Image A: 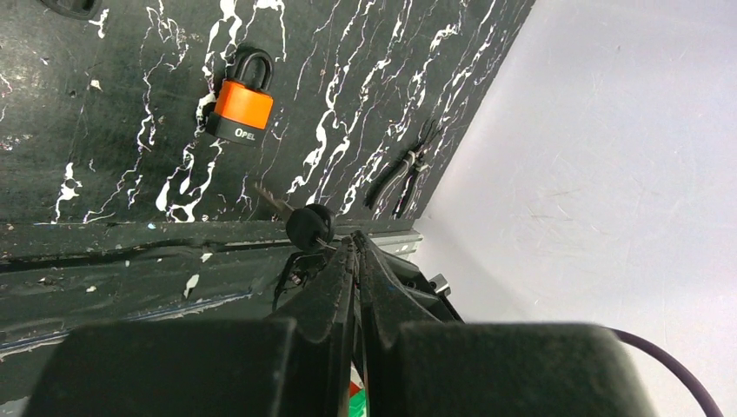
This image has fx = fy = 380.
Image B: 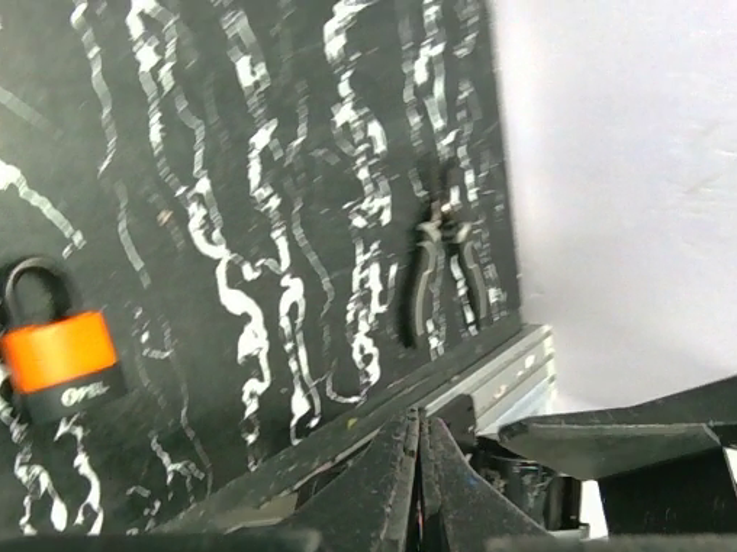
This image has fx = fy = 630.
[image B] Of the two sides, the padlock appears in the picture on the left.
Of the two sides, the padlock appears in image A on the left.
